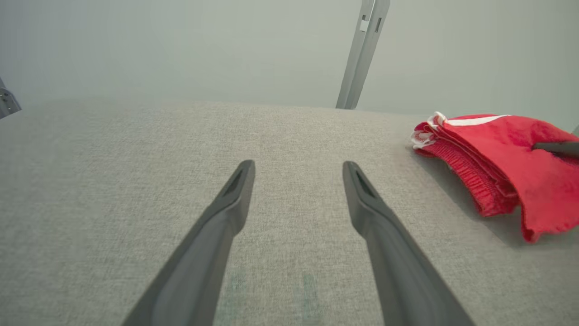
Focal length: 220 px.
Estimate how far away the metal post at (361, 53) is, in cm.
66.0
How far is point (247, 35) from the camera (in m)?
0.57
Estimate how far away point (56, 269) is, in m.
0.13
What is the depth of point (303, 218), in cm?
18.7
